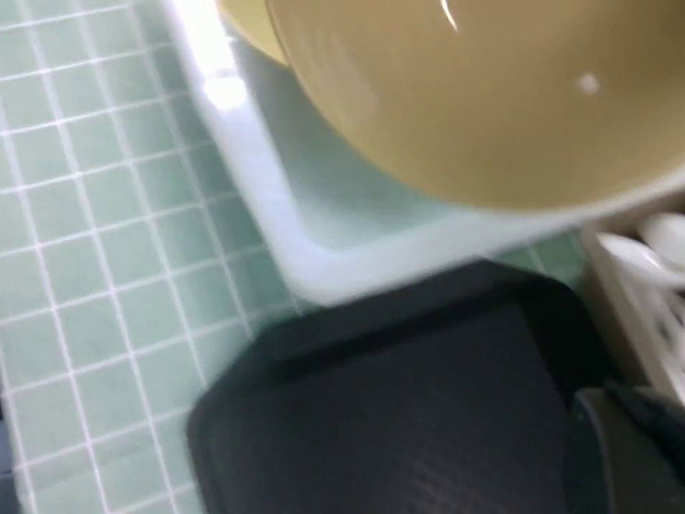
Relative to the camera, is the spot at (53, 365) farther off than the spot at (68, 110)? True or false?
False
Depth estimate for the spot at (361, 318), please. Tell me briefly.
About 17.7 in from the camera.
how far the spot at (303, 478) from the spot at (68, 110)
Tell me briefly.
Best guess: 13.1 in.
